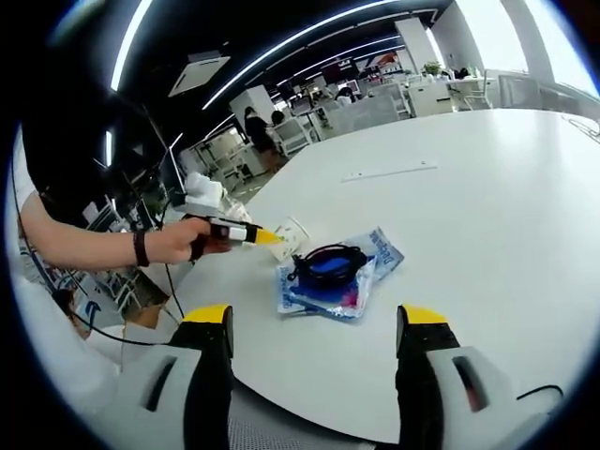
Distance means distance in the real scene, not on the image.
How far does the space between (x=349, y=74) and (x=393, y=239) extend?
3488 millimetres

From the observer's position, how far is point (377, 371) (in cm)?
17.1

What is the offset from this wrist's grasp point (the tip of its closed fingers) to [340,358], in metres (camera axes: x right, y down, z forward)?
(0.027, 0.124, 0.078)

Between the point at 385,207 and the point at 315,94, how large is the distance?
479.4 centimetres

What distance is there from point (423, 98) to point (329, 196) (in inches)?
114.50

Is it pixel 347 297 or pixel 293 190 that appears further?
pixel 293 190

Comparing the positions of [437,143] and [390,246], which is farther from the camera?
[437,143]

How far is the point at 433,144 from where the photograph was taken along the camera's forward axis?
1.791 ft

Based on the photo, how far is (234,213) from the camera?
19.07 inches

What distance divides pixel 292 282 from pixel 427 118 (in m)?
1.02

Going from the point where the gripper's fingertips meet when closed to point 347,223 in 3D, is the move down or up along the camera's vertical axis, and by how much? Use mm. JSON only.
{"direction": "up", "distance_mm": 45}

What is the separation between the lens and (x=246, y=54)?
310.9 centimetres

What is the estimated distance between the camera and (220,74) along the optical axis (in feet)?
11.06

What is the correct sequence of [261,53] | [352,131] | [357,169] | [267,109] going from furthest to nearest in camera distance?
[267,109] → [261,53] → [352,131] → [357,169]

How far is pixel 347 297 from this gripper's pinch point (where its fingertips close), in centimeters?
15.6

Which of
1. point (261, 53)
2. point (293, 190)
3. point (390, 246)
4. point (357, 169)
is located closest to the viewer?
point (390, 246)

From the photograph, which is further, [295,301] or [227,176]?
[227,176]

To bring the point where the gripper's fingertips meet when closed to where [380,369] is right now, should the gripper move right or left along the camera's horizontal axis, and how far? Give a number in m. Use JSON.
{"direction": "right", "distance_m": 0.070}

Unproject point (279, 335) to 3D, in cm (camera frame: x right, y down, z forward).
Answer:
(-4.9, 18.4, 27.2)

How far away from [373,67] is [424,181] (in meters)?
6.09

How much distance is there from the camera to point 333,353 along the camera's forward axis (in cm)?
21.5

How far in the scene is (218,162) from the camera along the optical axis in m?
4.55

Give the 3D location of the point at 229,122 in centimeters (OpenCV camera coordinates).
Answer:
(-229.4, -272.1, 477.8)

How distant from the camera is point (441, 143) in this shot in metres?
0.53

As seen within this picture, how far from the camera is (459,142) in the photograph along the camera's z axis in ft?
1.58

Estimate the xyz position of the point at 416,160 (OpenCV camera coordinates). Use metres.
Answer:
(0.315, -0.172, 0.511)

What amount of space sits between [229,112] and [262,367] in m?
5.93
